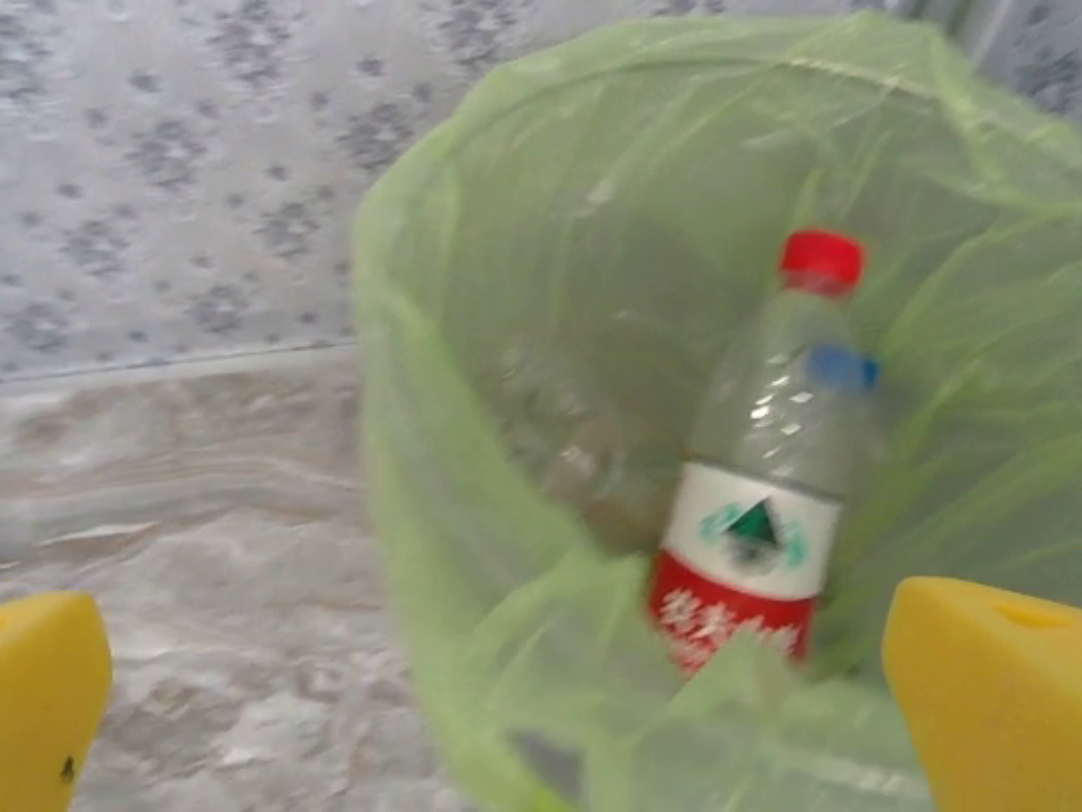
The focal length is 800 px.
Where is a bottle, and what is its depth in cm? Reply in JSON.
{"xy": [779, 452], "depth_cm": 29.4}
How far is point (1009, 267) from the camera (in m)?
0.298
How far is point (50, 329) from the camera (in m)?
0.527
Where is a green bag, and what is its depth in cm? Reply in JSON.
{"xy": [593, 222], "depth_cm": 34.6}
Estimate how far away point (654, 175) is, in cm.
33.8
